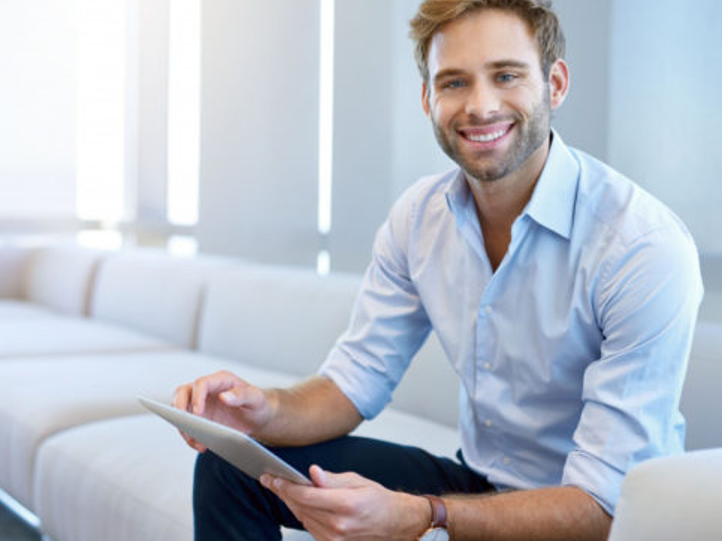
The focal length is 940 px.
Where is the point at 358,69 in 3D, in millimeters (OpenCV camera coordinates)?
(-10, -658, 3061)

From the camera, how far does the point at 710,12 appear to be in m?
1.83

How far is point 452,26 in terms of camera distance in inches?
54.2

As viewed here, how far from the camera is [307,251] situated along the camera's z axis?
3391 mm

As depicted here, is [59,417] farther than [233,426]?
Yes

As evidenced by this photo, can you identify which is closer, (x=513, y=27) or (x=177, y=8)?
(x=513, y=27)

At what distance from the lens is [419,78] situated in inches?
107

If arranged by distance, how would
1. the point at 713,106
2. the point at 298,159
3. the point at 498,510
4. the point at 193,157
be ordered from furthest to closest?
the point at 193,157 > the point at 298,159 > the point at 713,106 > the point at 498,510

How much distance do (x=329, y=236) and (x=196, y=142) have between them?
1.38 meters

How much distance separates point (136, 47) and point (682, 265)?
418 cm

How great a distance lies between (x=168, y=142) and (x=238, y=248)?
3.79 feet

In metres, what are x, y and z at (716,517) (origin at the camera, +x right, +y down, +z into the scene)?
(0.31, 0.21, 0.83)

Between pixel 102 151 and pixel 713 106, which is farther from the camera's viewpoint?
pixel 102 151

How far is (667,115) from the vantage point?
75.5 inches

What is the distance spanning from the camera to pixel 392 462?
1.42 meters

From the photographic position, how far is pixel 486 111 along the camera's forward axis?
1330 millimetres

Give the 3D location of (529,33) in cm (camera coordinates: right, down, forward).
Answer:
(25, -34, 137)

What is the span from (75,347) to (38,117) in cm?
261

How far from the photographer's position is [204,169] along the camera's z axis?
157 inches

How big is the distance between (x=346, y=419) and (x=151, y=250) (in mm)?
2452

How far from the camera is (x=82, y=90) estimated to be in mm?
5209

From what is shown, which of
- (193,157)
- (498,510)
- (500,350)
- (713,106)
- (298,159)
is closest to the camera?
(498,510)

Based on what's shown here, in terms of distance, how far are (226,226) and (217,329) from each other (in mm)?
1067
